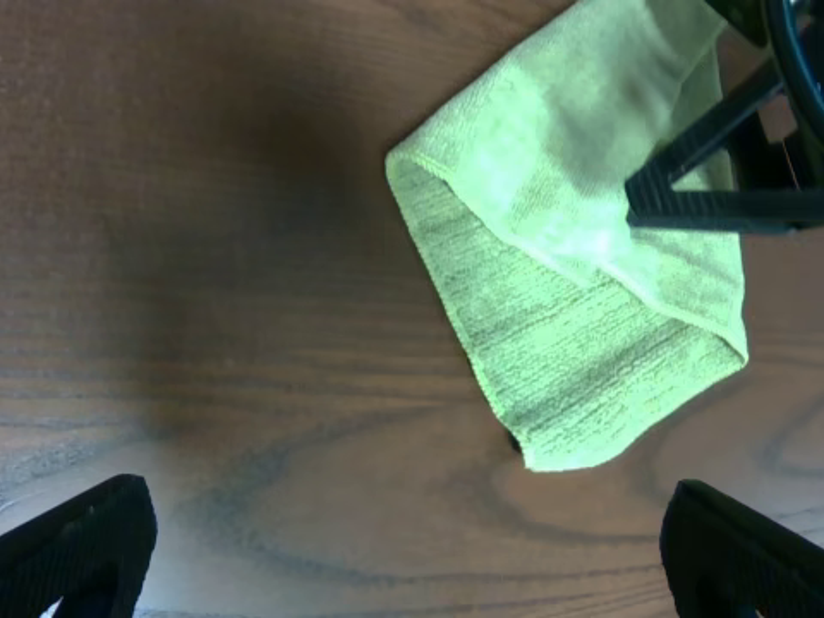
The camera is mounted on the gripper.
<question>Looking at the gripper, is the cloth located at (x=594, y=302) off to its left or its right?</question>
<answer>right</answer>
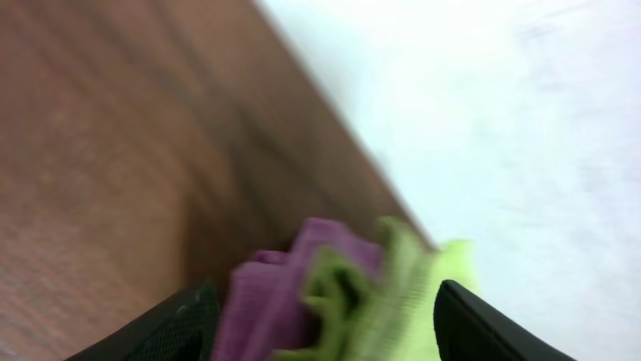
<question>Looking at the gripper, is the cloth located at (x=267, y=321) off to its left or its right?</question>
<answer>left</answer>
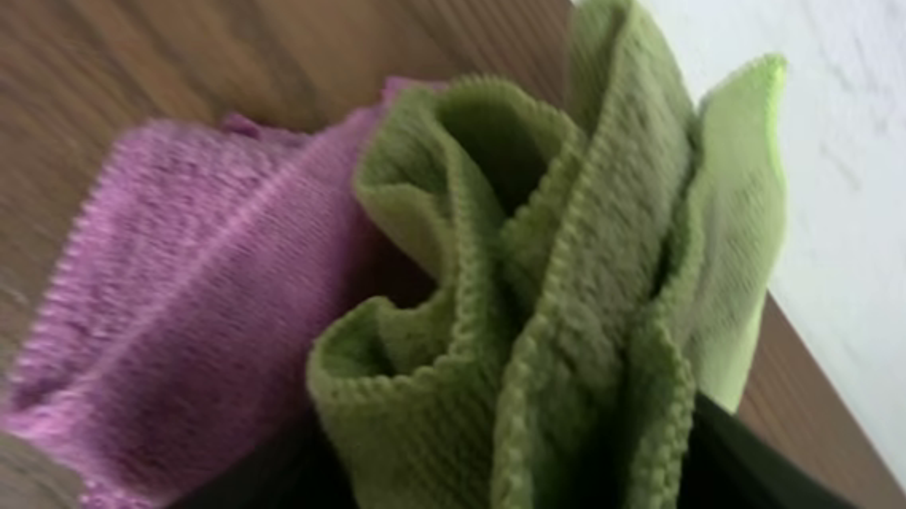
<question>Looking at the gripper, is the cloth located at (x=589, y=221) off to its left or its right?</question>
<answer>right</answer>
